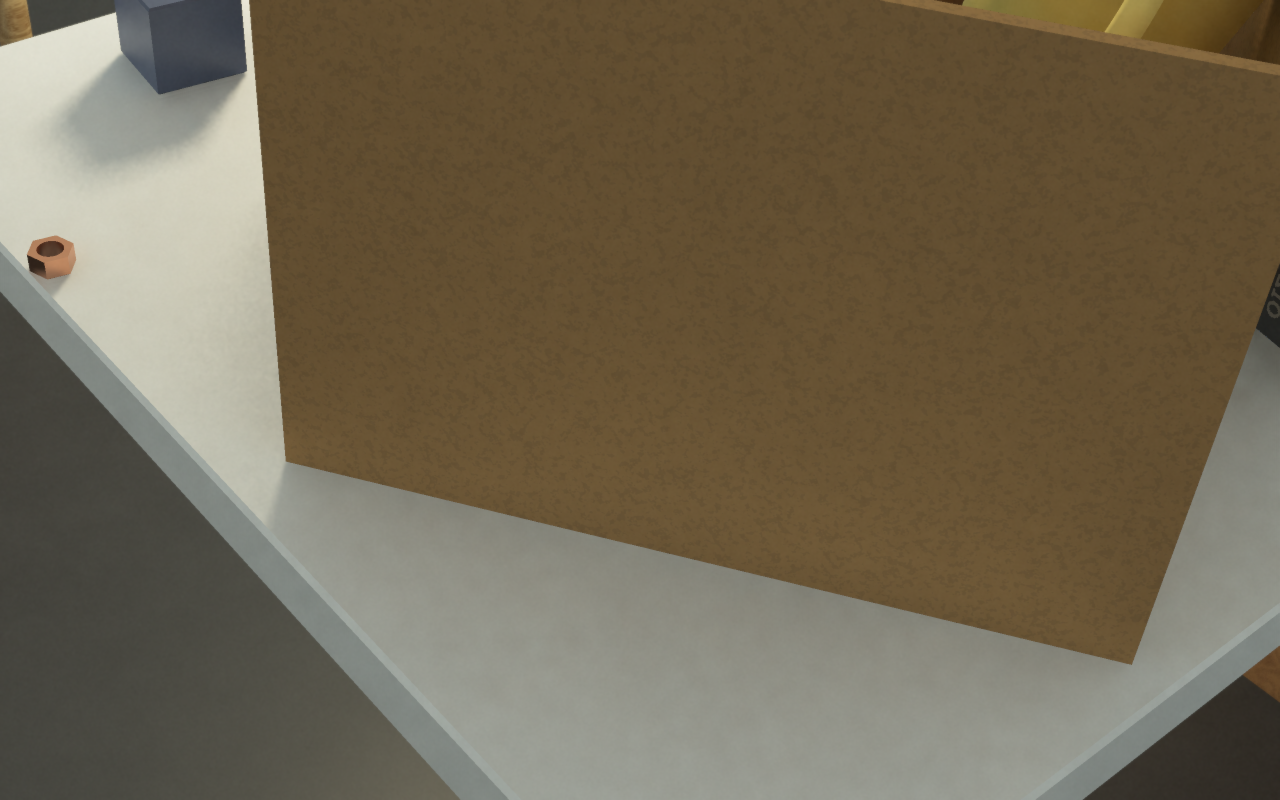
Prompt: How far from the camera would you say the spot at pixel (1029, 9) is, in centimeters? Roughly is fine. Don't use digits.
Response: Fifty-eight centimetres.

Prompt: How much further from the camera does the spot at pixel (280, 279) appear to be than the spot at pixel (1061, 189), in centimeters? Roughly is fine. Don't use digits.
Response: Ten centimetres.

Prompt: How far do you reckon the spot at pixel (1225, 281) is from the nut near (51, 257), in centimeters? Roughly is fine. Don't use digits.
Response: Forty-five centimetres.

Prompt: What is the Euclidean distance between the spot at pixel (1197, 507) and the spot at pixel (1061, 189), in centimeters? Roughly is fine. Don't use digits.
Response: Twenty-one centimetres.

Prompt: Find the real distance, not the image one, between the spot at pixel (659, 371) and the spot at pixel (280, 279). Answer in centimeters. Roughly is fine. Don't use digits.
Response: Thirteen centimetres.

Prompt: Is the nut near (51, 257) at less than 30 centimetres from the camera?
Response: No.

